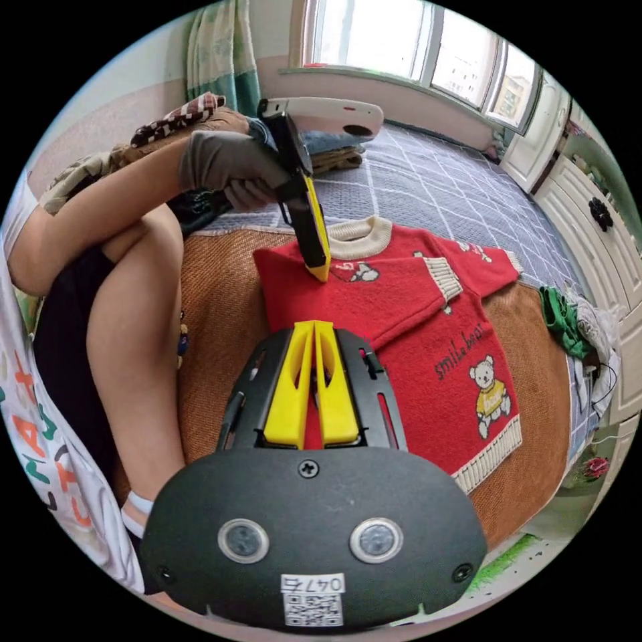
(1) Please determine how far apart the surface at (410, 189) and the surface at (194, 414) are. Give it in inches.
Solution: ~30 inches
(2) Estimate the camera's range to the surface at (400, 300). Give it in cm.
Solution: ~29 centimeters
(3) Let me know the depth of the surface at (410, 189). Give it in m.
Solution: ~0.47 meters
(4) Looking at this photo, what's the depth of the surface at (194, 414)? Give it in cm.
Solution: ~21 centimeters
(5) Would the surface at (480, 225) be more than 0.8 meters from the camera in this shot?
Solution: nope
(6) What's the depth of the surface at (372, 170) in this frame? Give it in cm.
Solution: ~49 centimeters
